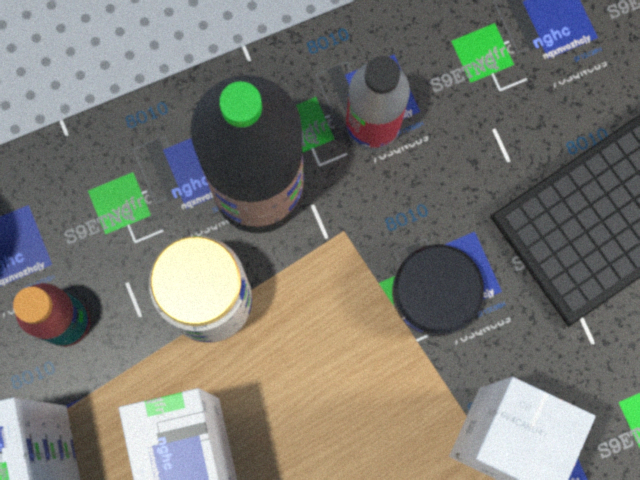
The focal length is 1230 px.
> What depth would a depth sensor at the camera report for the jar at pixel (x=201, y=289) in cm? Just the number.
103.8
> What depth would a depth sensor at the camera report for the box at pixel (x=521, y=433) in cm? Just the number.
97.3
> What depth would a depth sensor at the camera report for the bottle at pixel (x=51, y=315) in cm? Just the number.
105.6
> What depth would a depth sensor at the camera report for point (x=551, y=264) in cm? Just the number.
117.7
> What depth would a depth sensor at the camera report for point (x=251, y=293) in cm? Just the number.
117.8
